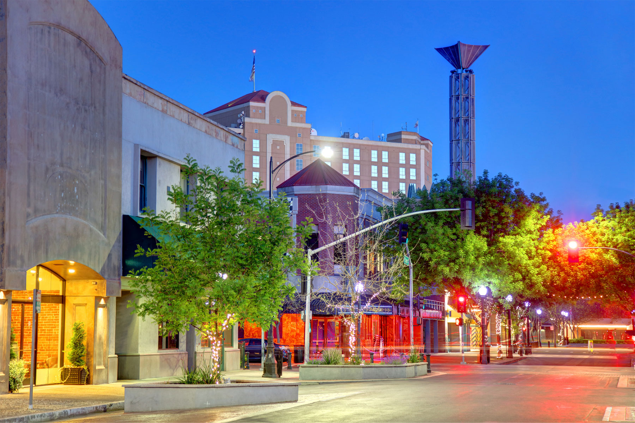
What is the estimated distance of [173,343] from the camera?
28.0 m

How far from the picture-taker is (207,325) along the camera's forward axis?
18766 mm

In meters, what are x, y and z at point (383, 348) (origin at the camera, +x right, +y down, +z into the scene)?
(3.82, 7.98, 40.25)

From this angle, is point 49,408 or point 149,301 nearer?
point 49,408

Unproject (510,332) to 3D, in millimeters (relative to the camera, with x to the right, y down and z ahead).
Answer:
(16241, 10193, 58344)

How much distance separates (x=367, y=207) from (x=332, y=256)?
6.31 meters

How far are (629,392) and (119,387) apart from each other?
1592 cm

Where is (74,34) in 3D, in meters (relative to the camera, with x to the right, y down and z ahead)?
(-7.81, -5.69, 22.30)

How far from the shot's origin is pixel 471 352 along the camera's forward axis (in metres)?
74.9

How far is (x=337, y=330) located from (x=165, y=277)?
31.2 m

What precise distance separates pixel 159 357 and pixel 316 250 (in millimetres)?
7600

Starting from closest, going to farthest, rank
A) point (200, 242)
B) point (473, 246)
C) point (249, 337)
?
1. point (200, 242)
2. point (473, 246)
3. point (249, 337)

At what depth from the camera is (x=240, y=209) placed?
1925 cm

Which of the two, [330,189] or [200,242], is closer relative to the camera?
[200,242]

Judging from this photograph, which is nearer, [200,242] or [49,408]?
[49,408]

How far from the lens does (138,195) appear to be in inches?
1008

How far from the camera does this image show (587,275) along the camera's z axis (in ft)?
155

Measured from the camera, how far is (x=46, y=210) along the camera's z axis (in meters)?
20.2

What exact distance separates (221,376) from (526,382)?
13.3 metres

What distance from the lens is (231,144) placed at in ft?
108

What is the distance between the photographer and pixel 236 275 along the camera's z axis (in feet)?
61.4

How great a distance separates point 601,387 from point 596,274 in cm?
2541

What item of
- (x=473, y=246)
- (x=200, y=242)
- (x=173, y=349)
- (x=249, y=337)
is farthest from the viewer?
(x=249, y=337)
